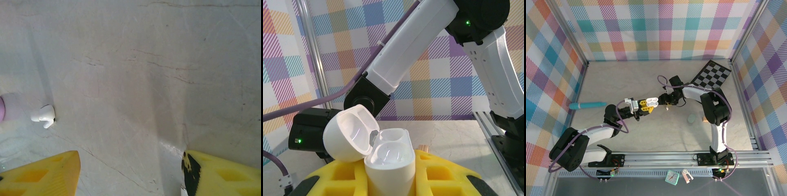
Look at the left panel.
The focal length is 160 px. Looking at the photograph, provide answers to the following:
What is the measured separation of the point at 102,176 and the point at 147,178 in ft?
0.160

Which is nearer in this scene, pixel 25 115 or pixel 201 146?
pixel 201 146

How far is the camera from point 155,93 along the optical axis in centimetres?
9.8

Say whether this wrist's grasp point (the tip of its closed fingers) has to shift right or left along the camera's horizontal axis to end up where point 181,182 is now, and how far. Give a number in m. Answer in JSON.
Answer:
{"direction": "right", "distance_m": 0.031}

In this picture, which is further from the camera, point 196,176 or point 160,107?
point 160,107

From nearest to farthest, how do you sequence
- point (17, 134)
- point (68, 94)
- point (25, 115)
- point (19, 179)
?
1. point (19, 179)
2. point (68, 94)
3. point (25, 115)
4. point (17, 134)

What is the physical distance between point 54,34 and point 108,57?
0.070 meters

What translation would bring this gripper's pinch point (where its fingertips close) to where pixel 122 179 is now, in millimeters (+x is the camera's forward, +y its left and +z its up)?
(35, 6, -29)

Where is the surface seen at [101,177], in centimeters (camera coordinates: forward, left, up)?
(14.3, 2.5, -7.1)

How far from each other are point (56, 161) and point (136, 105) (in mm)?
56

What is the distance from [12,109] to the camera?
0.243 meters

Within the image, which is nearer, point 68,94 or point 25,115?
point 68,94

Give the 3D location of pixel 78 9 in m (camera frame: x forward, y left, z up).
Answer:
(0.123, 0.039, 0.069)

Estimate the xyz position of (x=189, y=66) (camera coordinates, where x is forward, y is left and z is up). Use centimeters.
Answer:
(8.3, -3.2, 1.7)

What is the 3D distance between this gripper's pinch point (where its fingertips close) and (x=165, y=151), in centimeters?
2.3

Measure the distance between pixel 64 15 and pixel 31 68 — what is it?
8.5 centimetres

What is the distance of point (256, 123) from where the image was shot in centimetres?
7.1

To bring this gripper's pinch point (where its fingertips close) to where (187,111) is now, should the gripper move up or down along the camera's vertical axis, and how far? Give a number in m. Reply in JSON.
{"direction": "up", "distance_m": 0.028}

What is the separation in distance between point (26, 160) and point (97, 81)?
21.1cm

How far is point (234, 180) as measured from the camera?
0.068 metres

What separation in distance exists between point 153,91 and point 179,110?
1.9 centimetres

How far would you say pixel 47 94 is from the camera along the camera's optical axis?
0.173 m

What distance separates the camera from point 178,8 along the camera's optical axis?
0.081 meters

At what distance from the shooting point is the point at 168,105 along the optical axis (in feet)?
0.308

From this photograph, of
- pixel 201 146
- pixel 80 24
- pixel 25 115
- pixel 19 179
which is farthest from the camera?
pixel 25 115

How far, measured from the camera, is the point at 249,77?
7.0 centimetres

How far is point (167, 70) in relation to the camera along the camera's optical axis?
9.1cm
